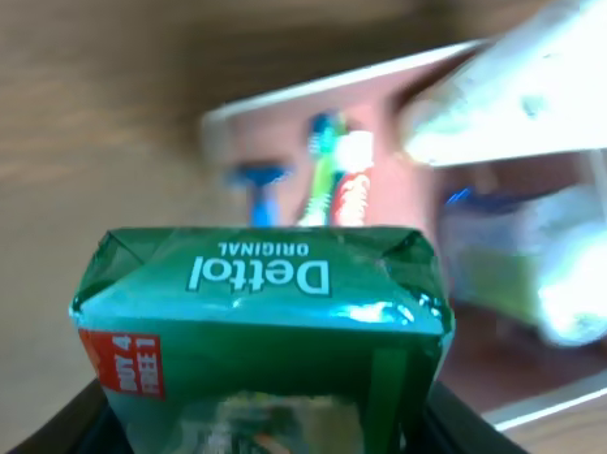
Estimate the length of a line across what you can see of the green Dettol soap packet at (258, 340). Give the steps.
Physical size: about 5.3 cm
Endpoints: (81, 340), (450, 340)
Size in pixels = 450 - 81 = 369 px
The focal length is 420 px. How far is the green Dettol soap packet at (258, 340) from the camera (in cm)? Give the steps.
Depth = focal length * physical size / size in pixels = 420 * 5.3 / 369 = 6.0 cm
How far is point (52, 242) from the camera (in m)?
0.281
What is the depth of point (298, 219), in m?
0.297
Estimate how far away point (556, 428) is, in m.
0.317
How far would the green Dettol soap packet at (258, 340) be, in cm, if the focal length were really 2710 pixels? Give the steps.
Depth = focal length * physical size / size in pixels = 2710 * 5.3 / 369 = 38.9 cm
